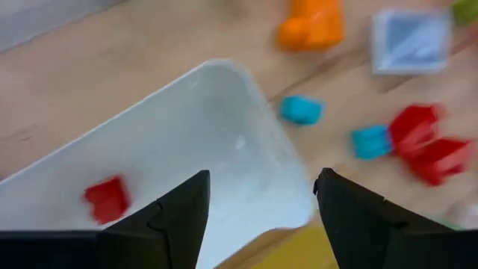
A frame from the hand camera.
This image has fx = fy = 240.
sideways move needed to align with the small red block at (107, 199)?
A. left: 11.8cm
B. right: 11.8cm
A
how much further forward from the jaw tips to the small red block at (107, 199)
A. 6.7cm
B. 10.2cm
A
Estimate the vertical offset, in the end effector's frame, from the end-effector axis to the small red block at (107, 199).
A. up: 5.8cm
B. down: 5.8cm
B
